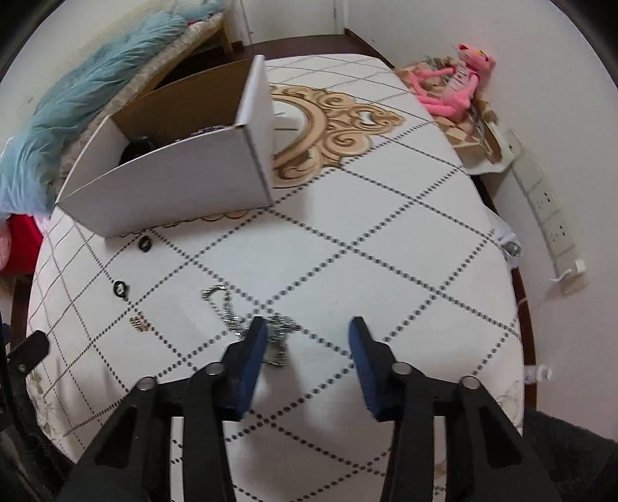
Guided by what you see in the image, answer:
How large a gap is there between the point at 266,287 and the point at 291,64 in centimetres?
33.0

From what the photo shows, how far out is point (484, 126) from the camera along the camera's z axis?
447 millimetres

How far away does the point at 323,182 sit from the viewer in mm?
165

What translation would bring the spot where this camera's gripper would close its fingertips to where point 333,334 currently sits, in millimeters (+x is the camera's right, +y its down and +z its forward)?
(13, 3, -3)

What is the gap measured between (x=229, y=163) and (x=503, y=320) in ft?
0.643

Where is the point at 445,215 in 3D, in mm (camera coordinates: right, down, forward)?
(98, -33, 147)

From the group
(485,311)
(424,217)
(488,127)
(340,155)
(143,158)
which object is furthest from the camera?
(488,127)

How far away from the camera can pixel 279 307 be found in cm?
13.4

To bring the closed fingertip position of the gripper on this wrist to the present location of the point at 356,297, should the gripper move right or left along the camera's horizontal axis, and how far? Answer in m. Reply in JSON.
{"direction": "right", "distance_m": 0.027}

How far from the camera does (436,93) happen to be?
542mm

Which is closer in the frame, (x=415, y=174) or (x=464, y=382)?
(x=464, y=382)

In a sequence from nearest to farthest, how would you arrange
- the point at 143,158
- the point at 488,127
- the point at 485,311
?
the point at 143,158, the point at 485,311, the point at 488,127

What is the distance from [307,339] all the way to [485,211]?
164 millimetres

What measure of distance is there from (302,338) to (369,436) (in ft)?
0.230

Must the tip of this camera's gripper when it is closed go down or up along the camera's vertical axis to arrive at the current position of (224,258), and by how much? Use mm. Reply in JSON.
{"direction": "up", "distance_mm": 39}

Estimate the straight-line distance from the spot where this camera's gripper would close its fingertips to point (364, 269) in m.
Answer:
0.047

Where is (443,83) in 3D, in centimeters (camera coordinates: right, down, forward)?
(44.1, -57.8, 51.3)

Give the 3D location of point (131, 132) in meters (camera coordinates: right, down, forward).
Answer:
(-0.191, -0.141, 0.176)

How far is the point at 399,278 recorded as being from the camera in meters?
0.134

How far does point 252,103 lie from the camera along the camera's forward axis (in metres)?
0.105

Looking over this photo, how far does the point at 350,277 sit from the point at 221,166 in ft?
0.319

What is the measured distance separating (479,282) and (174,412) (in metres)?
0.178

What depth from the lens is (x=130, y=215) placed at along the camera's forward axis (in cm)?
14.4

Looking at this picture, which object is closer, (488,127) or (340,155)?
(340,155)

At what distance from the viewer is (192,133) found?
199 millimetres

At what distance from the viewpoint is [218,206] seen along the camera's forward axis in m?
0.154
